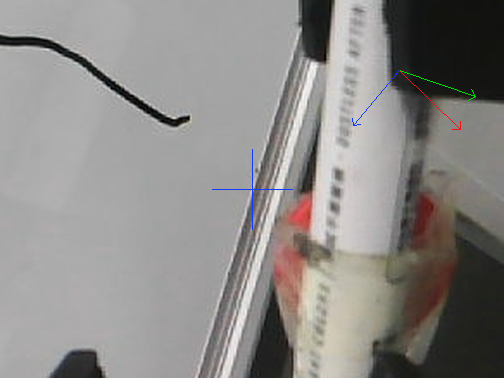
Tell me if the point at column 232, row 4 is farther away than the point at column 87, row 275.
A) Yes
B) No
A
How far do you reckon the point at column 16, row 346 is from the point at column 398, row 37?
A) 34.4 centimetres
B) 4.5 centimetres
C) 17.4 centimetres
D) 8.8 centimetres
C
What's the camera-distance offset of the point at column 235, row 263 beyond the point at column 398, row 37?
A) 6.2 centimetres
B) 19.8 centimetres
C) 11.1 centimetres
B
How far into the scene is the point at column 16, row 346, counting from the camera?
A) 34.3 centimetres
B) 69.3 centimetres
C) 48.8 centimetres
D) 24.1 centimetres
D
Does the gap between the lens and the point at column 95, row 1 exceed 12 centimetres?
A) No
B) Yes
B
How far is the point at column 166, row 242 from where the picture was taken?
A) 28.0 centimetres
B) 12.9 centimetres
A
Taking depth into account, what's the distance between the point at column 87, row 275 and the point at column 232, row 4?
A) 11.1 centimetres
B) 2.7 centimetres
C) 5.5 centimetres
A
